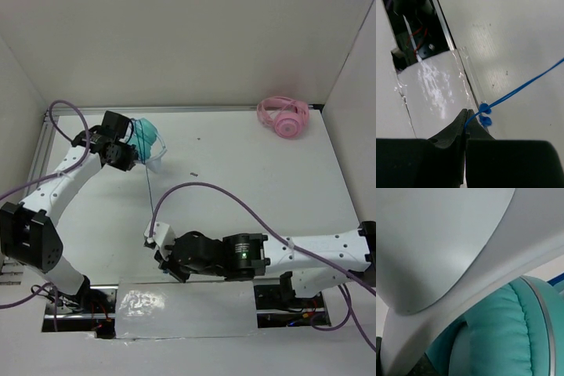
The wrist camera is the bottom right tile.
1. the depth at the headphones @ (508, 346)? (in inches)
3.8 inches.
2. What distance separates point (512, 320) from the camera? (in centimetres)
10.1 centimetres.
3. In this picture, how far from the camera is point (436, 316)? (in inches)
3.4 inches.
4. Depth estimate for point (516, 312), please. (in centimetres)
10.3 centimetres.
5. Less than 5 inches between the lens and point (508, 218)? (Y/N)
Y.
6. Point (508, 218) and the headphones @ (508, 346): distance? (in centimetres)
3.6 centimetres.
